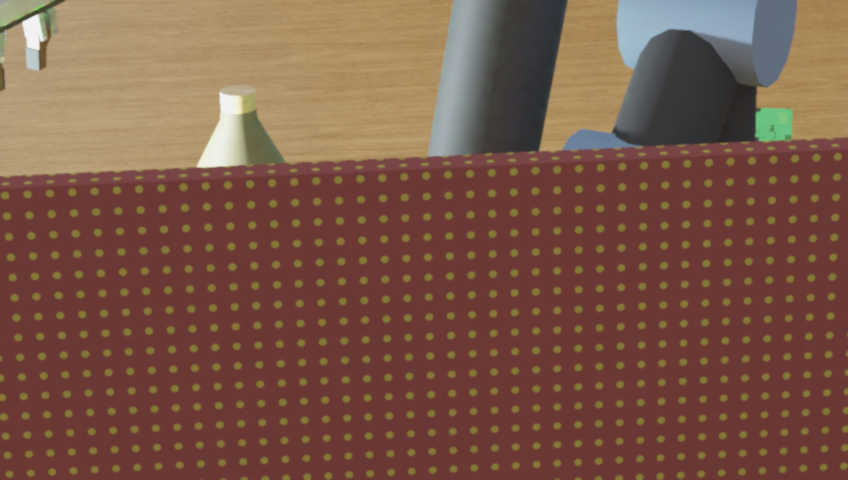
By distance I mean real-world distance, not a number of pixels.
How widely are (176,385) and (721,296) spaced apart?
0.317m

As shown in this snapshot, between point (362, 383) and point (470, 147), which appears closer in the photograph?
point (362, 383)

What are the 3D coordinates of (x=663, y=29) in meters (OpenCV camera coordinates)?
(0.164, -0.144, 1.634)

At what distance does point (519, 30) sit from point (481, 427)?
16.11 inches

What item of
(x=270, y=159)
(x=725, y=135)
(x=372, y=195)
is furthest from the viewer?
(x=270, y=159)

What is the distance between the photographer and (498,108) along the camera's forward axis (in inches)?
68.07

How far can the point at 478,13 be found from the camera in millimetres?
1705

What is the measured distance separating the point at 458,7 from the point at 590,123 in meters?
3.012

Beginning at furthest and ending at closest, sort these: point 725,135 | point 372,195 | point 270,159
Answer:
1. point 270,159
2. point 725,135
3. point 372,195

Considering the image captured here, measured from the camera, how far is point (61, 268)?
1.330 meters

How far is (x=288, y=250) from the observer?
1.337 metres

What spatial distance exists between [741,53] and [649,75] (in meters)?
0.064

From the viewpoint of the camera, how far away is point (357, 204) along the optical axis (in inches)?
52.36

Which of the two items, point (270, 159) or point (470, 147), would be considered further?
point (270, 159)

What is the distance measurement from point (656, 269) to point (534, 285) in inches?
2.77

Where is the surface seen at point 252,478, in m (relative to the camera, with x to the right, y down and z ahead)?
(-0.100, 0.139, 1.388)

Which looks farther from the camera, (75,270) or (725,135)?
(725,135)

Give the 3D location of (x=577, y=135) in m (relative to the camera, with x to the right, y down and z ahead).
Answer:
(0.105, -0.071, 1.627)

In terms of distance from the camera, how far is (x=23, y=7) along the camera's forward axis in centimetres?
192.3

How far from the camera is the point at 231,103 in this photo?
201.2cm

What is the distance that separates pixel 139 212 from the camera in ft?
4.337

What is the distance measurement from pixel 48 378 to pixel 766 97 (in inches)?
142.72

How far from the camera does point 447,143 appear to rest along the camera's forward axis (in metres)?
1.755
